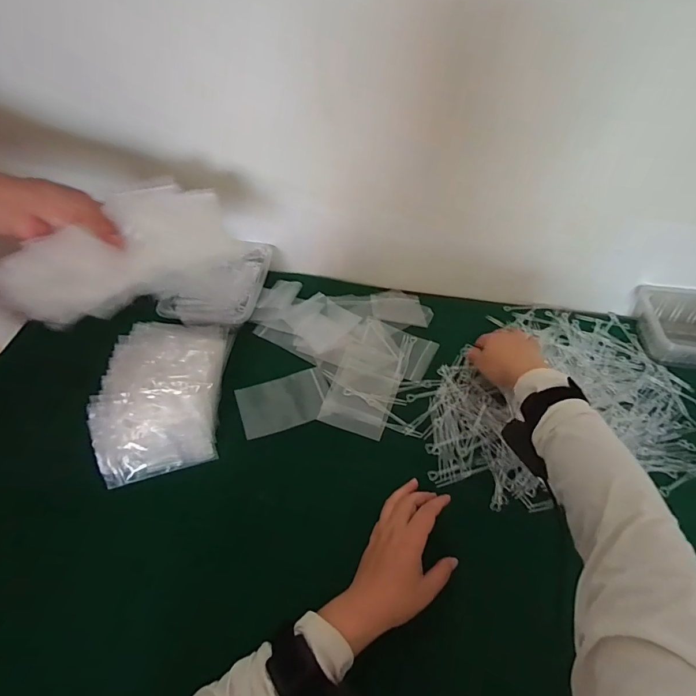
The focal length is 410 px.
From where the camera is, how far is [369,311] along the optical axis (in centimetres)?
64.5

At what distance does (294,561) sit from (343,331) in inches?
12.48

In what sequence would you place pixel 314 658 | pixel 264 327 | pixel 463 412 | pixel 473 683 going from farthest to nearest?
1. pixel 264 327
2. pixel 463 412
3. pixel 473 683
4. pixel 314 658

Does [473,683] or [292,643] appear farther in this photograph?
[473,683]

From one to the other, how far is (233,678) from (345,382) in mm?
343

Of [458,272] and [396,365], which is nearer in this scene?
[396,365]

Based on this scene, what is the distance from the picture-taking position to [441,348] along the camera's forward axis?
0.603 meters

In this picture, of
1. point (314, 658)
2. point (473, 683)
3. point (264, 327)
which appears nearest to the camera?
point (314, 658)

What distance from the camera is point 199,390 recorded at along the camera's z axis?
0.486 metres

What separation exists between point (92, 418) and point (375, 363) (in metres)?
0.351

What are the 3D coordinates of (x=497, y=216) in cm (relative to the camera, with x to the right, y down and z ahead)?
(24.6, -21.4, 68.5)

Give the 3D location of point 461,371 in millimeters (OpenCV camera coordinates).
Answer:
(162, 35, 578)

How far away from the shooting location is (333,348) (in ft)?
1.941

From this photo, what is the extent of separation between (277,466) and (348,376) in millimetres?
153

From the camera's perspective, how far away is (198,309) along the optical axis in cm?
60.1

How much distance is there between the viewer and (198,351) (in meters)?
0.519

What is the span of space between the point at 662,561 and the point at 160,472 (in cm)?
48.4

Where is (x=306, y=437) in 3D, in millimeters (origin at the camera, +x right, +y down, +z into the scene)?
(-53, 114, 509)

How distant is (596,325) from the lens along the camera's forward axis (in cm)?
64.1

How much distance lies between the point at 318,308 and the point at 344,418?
198 millimetres

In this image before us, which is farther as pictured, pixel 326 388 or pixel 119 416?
pixel 326 388

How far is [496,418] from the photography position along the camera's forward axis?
0.523 m

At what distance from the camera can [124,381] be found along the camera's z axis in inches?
19.14
